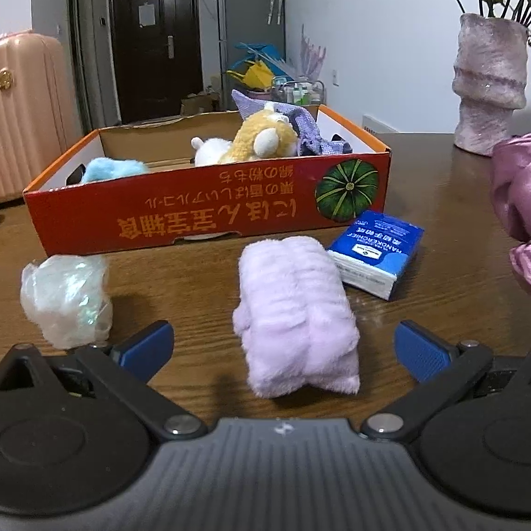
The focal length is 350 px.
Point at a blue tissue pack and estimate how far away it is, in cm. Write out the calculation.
Pixel: (373, 252)
Endpoints: (339, 236), (407, 266)
Size in the image = sqrt((407 - 339)^2 + (266 - 236)^2) = 74 px
Real size: about 5.2 cm
Depth = focal length * real size / size in the image = 350 * 5.2 / 74 = 24.6 cm
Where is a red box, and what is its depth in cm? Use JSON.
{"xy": [174, 202], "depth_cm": 26.8}
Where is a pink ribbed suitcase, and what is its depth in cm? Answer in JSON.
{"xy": [12, 108], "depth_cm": 31.9}
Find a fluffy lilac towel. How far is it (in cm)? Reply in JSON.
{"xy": [293, 320], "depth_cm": 14.2}
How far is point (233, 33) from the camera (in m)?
2.478
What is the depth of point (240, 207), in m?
0.282
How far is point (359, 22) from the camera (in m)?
1.316
